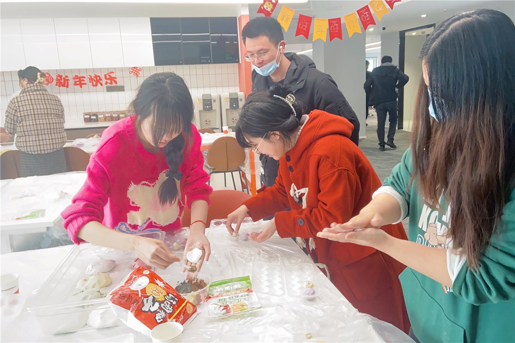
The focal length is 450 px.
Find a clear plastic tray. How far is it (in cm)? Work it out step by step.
Pixel: (66, 281)
Edges: (39, 322), (161, 231)
Size in the image = √((161 − 39)² + (322 − 231)²) = 152 px
Physical size ≈ 40.4 cm
Distance = focal length × physical size ÷ size in the image = 450 × 40.4 ÷ 152 = 119.6 cm
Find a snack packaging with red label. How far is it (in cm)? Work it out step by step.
Pixel: (148, 302)
Edges: (109, 293), (195, 312)
Size in the image = √((195 − 109)² + (312 − 293)²) = 88 px
Physical size ≈ 21.0 cm
Distance = focal length × physical size ÷ size in the image = 450 × 21.0 ÷ 88 = 107.4 cm
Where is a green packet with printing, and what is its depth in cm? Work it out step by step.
Pixel: (231, 298)
Edges: (206, 302), (255, 293)
Size in the image = √((255 − 206)² + (302 − 293)²) = 50 px
Physical size ≈ 13.3 cm
Distance = focal length × physical size ÷ size in the image = 450 × 13.3 ÷ 50 = 119.7 cm
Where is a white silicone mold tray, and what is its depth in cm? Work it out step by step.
Pixel: (283, 280)
Edges: (252, 276), (316, 283)
Size in the image = √((316 − 252)² + (283 − 276)²) = 64 px
Physical size ≈ 18.7 cm
Distance = focal length × physical size ÷ size in the image = 450 × 18.7 ÷ 64 = 131.5 cm
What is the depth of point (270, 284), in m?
1.268
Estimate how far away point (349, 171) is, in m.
1.399
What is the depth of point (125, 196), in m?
1.546
